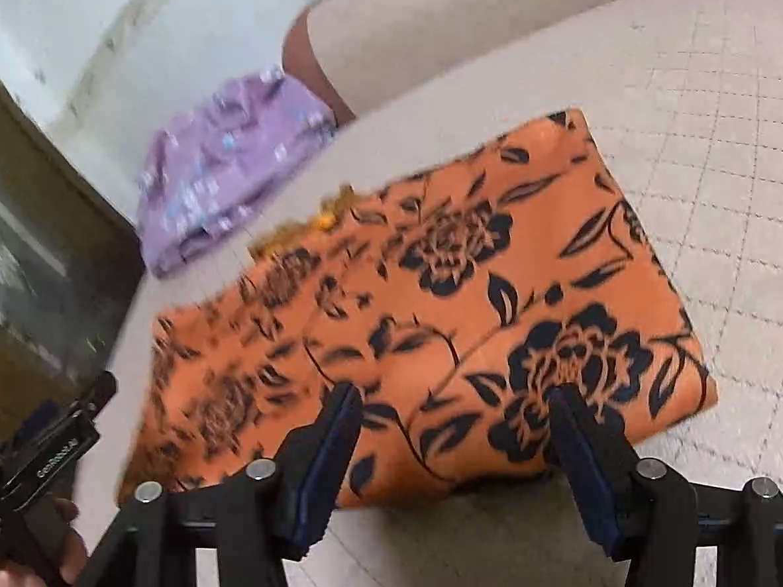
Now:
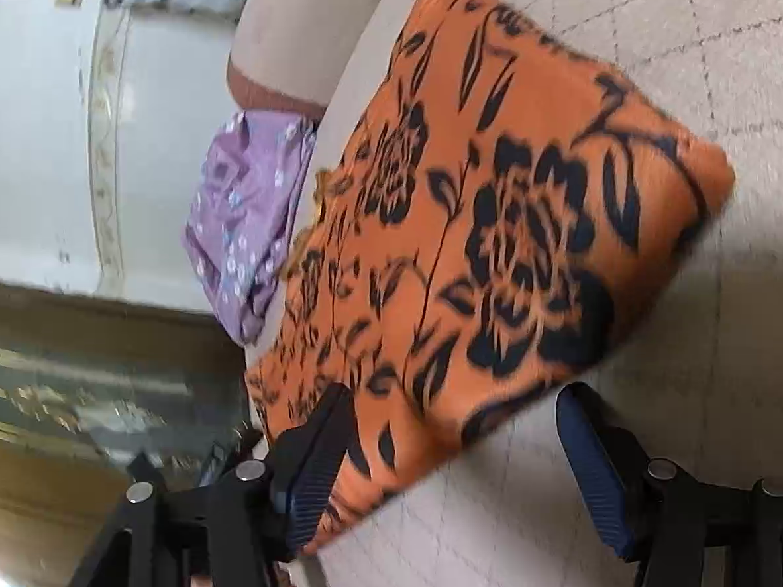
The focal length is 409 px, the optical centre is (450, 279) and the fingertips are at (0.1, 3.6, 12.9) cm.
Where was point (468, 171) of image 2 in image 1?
[540, 301]
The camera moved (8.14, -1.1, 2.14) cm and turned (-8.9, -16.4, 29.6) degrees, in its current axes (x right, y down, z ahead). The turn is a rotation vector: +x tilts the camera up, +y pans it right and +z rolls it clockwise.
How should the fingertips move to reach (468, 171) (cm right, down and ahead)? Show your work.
Match in image 1: (540, 301)
Lens distortion: small
Corrected for the turn = (540, 301) rotated by (8.9, 16.4, -29.6) degrees = (653, 153)
Disparity in x = 653 - 468 = 185 px
Pixels from centre = 653 - 450 = 203 px
Depth = (focal length · move right - pixels from centre · move ahead) / disparity = (409 · 8.14 - 203 · 2.14) / 185 = (3329.26 - 434.42) / 185 = 2894.84 / 185 = 15.6 cm
Right of the camera ≈ 0.7 cm
Down from the camera ≈ -4.3 cm
From the fingertips = (right, down, depth) - fingertips = (0.7, -4.3, 15.6) - (0.1, 3.6, 12.9) = (0.6, -7.9, 2.7) cm
Would the fingertips close on that exact spot? no
